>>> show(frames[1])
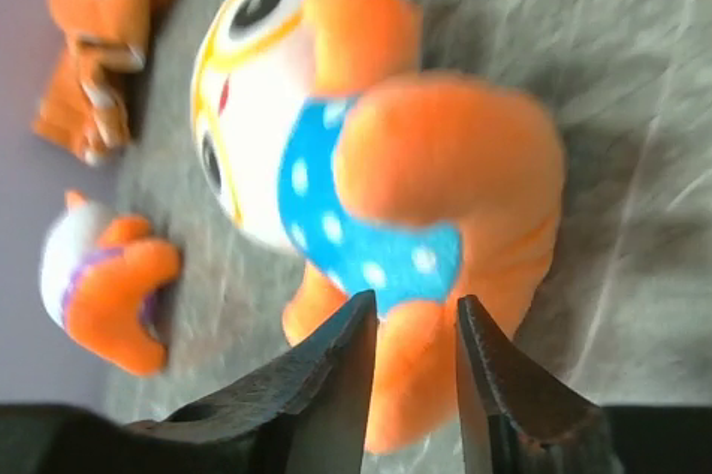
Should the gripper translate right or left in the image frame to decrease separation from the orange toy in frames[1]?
left
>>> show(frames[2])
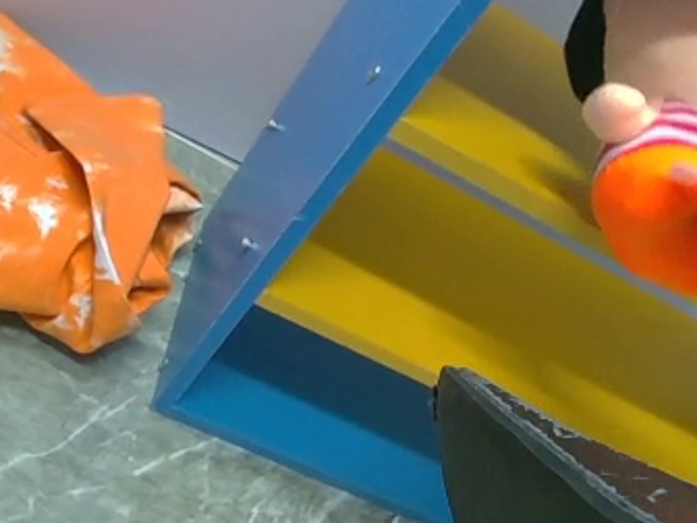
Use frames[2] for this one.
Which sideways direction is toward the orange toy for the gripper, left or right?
right
